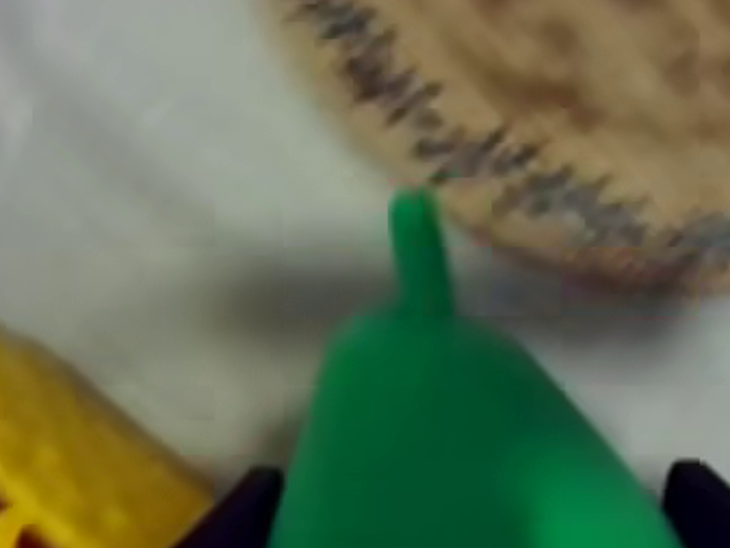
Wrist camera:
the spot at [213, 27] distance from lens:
26 cm
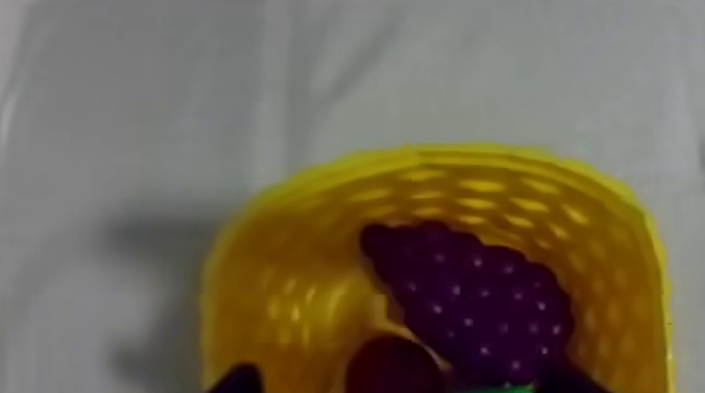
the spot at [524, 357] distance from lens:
27 cm
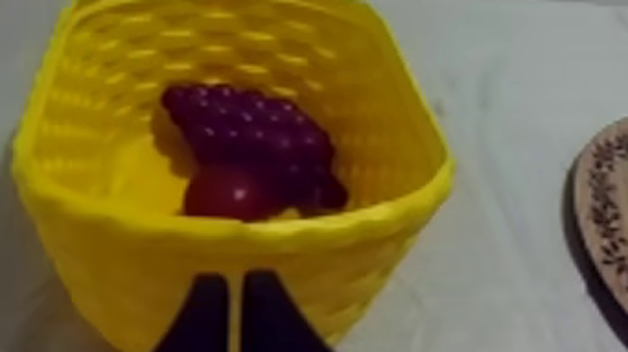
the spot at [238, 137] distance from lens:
39 cm
